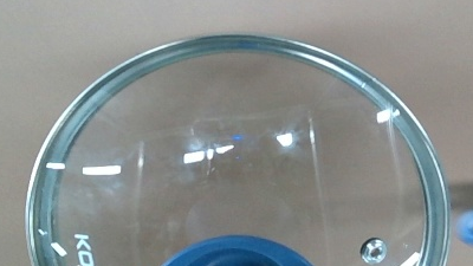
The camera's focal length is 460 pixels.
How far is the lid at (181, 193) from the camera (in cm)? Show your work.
Physical size ≈ 17.7 cm
Endpoints: (29, 192), (446, 196)
Size in the image = sqrt((446 - 29)^2 + (196 - 192)^2) = 417 px
Distance = focal length * physical size / size in the image = 460 * 17.7 / 417 = 19.5 cm
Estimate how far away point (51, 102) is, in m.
0.387
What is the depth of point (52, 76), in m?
0.379
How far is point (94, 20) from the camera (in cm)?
36.6
